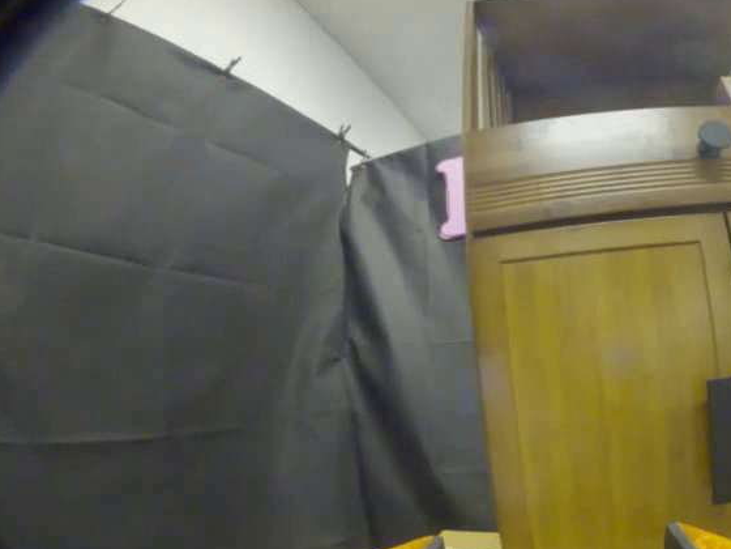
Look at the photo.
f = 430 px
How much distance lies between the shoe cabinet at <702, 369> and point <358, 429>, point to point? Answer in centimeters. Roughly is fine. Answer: Looks like 115 cm.
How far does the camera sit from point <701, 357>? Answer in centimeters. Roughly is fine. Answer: 28 cm from the camera.
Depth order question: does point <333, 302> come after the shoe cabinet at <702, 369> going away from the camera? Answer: Yes.
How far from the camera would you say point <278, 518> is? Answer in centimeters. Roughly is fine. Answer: Point <278, 518> sits about 89 cm away.
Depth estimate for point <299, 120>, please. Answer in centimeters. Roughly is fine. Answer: Somewhere near 146 cm.
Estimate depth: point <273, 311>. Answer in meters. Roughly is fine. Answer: Point <273, 311> sits about 1.16 m away.
